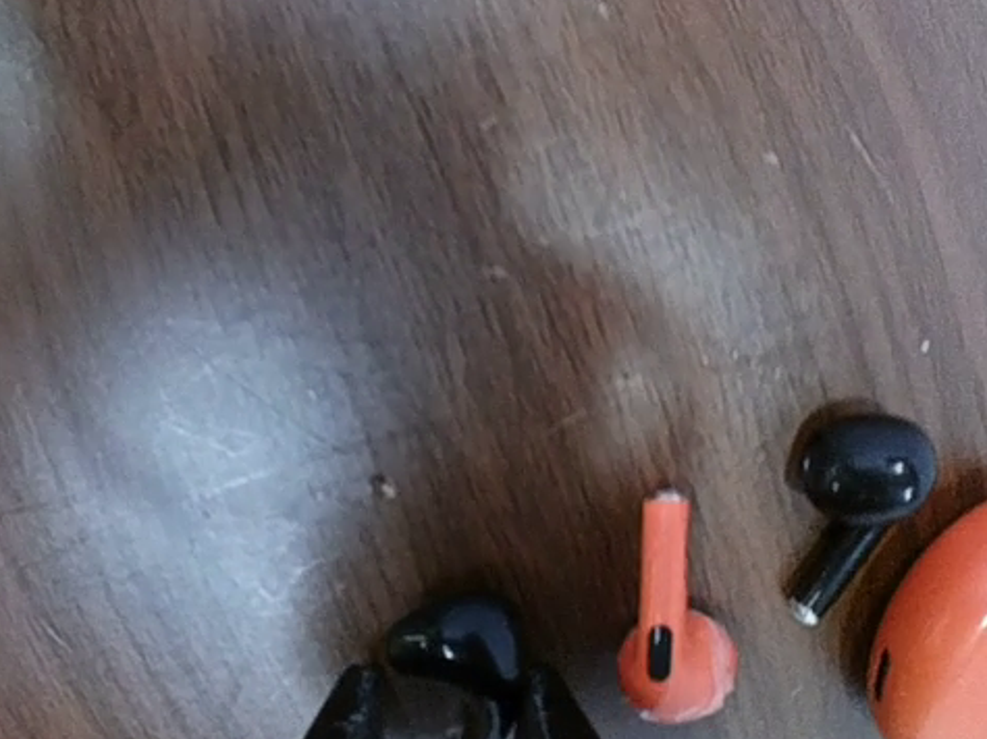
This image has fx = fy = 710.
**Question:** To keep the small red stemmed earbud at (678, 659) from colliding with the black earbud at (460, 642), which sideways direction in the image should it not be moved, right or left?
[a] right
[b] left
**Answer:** [b] left

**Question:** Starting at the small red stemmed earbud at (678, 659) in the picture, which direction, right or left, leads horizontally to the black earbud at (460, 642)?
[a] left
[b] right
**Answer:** [a] left

